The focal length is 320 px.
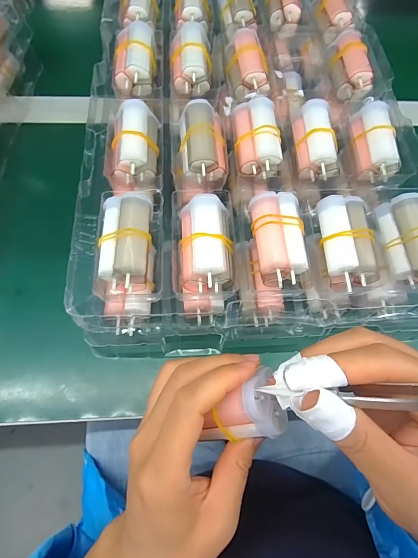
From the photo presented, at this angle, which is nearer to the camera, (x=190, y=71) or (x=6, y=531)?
(x=190, y=71)

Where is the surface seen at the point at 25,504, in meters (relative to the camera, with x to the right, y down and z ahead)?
(-0.419, 0.516, 0.726)

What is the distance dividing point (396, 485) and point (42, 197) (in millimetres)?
362

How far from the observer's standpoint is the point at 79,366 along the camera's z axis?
0.823 feet

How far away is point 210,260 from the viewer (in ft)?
0.711

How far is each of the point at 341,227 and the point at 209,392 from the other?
0.153 meters

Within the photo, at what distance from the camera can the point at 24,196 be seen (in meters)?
0.320

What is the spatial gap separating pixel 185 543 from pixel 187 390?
0.247 ft

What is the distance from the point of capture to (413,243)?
22.9 cm

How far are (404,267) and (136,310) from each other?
0.200 metres

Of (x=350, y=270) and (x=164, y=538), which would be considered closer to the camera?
(x=164, y=538)

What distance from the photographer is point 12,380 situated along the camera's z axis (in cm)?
24.2

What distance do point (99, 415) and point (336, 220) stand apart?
0.745 feet

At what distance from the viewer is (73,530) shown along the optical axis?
0.822ft

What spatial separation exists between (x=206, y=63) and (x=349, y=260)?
0.223 meters

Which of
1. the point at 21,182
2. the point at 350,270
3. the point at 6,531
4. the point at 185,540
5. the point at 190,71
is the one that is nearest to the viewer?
the point at 185,540

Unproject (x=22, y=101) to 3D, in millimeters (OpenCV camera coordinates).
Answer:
(-200, -190, 341)

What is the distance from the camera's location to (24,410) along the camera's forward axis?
23.3 cm

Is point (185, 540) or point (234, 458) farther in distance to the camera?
point (234, 458)

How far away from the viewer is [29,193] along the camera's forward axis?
323mm

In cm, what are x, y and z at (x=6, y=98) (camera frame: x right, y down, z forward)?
(-21.1, -18.8, 33.1)

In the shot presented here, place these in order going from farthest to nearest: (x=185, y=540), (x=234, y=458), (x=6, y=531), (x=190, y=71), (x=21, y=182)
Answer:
(x=6, y=531) → (x=21, y=182) → (x=190, y=71) → (x=234, y=458) → (x=185, y=540)

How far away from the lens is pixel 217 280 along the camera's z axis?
226 millimetres
